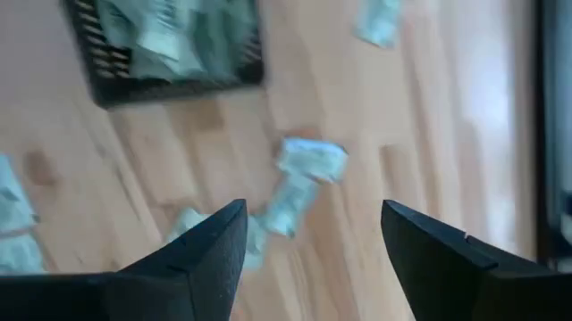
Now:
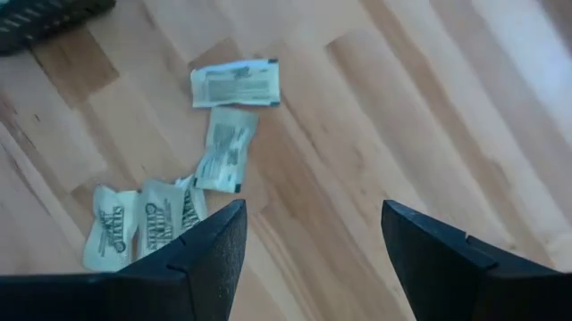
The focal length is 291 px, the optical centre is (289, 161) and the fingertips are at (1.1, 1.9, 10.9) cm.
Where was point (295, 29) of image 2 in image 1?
[365, 129]
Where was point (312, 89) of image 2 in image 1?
[360, 176]
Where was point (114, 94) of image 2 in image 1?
[217, 139]
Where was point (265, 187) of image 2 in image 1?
[307, 235]
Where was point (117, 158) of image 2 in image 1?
[204, 187]
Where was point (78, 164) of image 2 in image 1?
[172, 184]
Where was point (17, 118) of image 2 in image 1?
[131, 136]
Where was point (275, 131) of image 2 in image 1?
[326, 199]
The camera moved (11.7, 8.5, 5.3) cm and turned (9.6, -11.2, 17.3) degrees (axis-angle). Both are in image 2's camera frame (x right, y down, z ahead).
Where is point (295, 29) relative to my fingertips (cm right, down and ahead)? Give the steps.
Match in image 1: (365, 129)
Lens distortion: small
Corrected for the turn = (365, 129) rotated by (-9.6, 11.2, -17.3) degrees = (421, 145)
Disparity in x = 421 − 295 = 126 px
Pixels from centre = 421 − 289 = 132 px
Depth = (focal length × move right − pixels from centre × move ahead) / disparity = (291 × 11.7 − 132 × 5.3) / 126 = (3404.7 − 699.6) / 126 = 2705.1 / 126 = 21.5 cm
Right of the camera = (x − centre x) × depth / focal length = (295 − 289) × 21.5 / 291 = 0.4 cm
Down from the camera = (y − centre y) × depth / focal length = (29 − 161) × 21.5 / 291 = -9.8 cm
From the fingertips = (right, down, depth) − fingertips = (0.4, -9.8, 21.5) − (1.1, 1.9, 10.9) = (-0.7, -11.7, 10.6) cm
Between the fingers? no
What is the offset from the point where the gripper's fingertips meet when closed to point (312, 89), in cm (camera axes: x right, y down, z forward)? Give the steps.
Match in image 1: (360, 176)
Lens distortion: small
Corrected for the turn = (360, 176) rotated by (-9.6, 11.2, -17.3) degrees = (434, 195)
Disparity in x = 434 − 312 = 122 px
Pixels from centre = 434 − 289 = 145 px
Depth = (focal length × move right − pixels from centre × move ahead) / disparity = (291 × 11.7 − 145 × 5.3) / 122 = (3404.7 − 768.5) / 122 = 2636.2 / 122 = 21.6 cm
Right of the camera = (x − centre x) × depth / focal length = (312 − 289) × 21.6 / 291 = 1.7 cm
Down from the camera = (y − centre y) × depth / focal length = (89 − 161) × 21.6 / 291 = -5.3 cm
From the fingertips = (right, down, depth) − fingertips = (1.7, -5.3, 21.6) − (1.1, 1.9, 10.9) = (0.6, -7.2, 10.7) cm
Between the fingers? no
